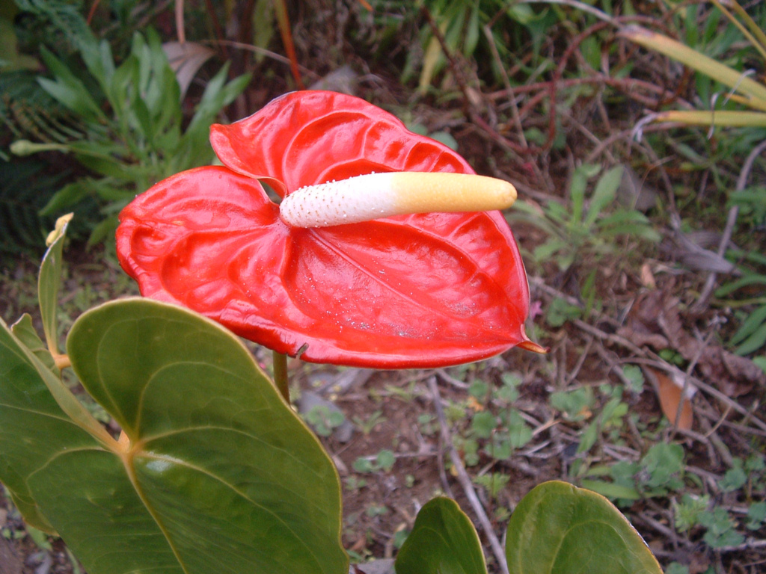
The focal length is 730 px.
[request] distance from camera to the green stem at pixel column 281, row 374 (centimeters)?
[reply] About 23.7 cm.
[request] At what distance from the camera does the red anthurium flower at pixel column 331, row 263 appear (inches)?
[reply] It's roughly 9.0 in from the lens.
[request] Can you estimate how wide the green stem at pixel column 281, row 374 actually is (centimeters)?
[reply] Looks like 0.4 cm.
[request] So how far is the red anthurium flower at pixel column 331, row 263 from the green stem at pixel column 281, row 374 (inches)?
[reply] The distance is about 1.6 in.
